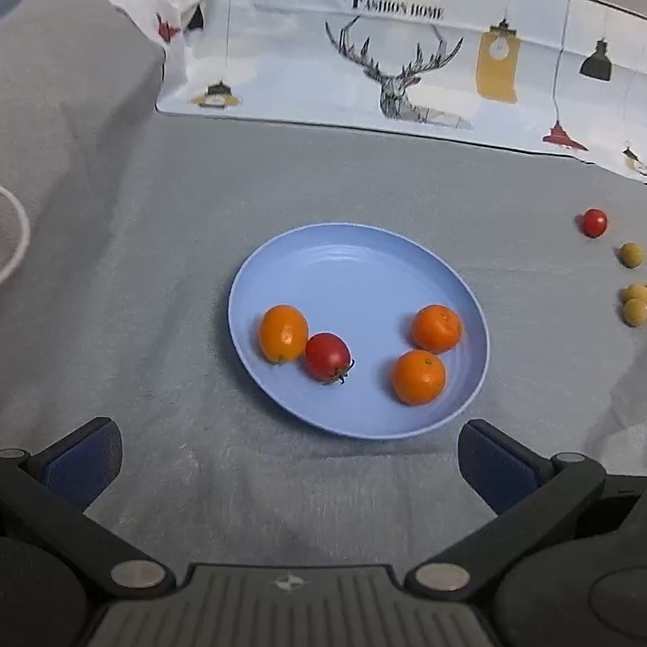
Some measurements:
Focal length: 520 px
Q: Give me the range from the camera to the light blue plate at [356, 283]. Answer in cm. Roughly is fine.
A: I'd say 41 cm.
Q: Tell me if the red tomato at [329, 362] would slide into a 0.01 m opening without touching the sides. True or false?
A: false
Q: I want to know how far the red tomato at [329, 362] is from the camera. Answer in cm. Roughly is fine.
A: I'd estimate 34 cm.
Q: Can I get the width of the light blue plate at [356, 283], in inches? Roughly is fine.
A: 8 in
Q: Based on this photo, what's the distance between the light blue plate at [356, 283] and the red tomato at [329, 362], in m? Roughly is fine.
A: About 0.09 m apart.
